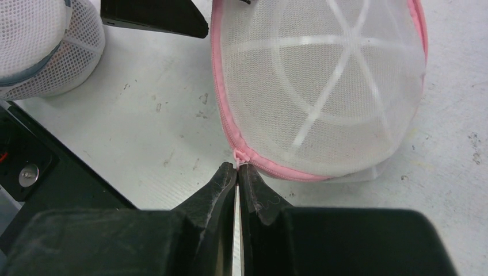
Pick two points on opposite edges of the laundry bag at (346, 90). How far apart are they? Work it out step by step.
Actual size ≈ 14.5 cm
Endpoints: (216, 90), (422, 90)
Size in pixels = 422 - 216 = 206 px
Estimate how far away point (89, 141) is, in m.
0.320
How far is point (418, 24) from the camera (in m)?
0.180
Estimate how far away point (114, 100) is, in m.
0.328
